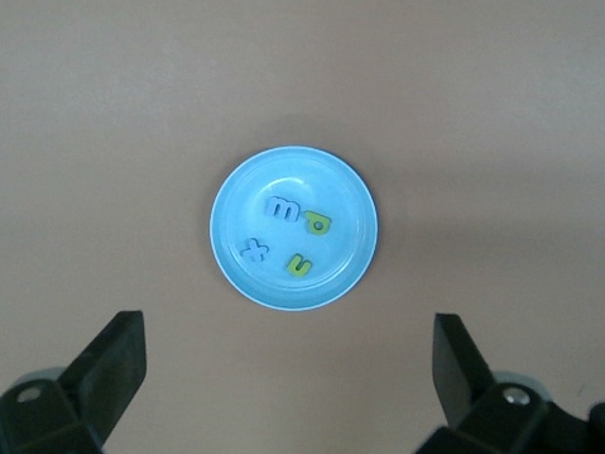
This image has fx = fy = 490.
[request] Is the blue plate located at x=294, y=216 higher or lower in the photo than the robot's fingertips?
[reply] higher
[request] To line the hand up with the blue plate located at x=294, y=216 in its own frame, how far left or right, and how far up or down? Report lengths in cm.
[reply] 2.1 centimeters left, 5.1 centimeters down
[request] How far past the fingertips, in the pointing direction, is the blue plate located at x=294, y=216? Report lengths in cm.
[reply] about 43.7 centimeters
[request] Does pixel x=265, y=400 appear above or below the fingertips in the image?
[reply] below
